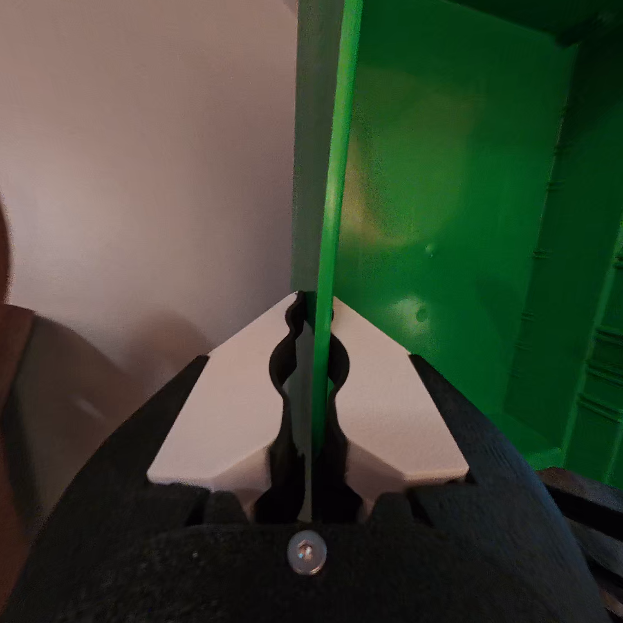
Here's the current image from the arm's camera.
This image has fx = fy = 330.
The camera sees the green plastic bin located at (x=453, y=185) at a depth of 21 cm.
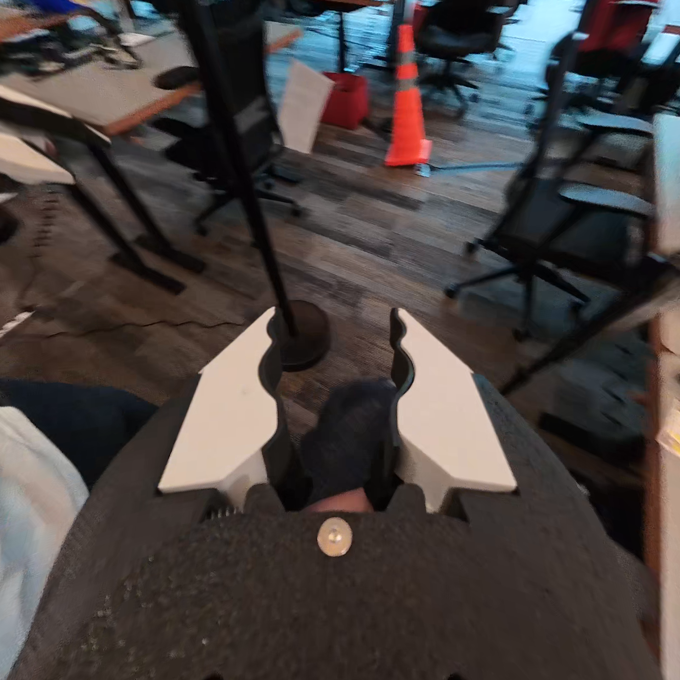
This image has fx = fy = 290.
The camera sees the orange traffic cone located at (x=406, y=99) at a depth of 191 cm.
